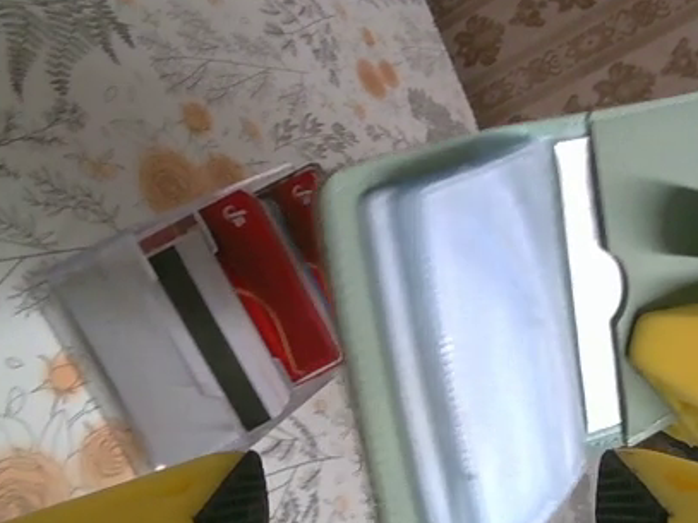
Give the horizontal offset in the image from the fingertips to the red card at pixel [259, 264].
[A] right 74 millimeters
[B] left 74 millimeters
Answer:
[B]
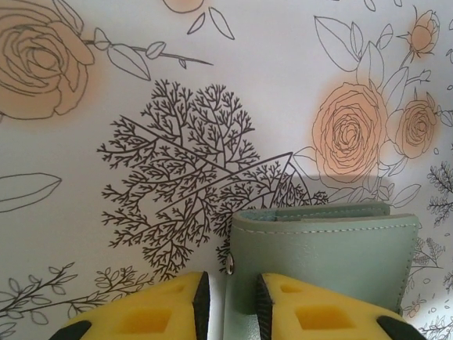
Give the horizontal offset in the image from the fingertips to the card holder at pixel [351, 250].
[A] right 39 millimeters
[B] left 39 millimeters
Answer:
[A]
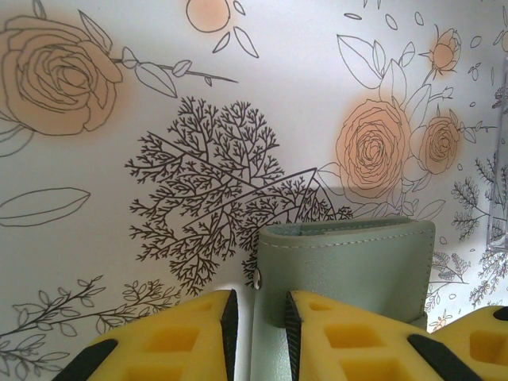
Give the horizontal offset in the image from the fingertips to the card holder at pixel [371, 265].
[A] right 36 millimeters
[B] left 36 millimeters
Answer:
[A]
